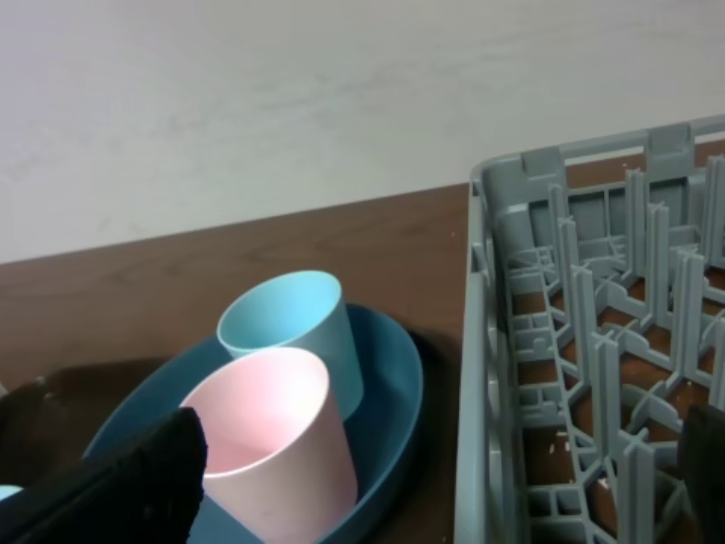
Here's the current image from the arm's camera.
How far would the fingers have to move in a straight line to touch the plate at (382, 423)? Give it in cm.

22.3 centimetres

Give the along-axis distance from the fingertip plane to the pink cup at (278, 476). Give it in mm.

72 millimetres

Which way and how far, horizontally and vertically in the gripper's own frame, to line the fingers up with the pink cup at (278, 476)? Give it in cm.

left: 6.1 centimetres / down: 8.6 centimetres

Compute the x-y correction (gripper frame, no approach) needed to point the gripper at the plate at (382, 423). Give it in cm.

left: 3.1 centimetres / down: 14.4 centimetres

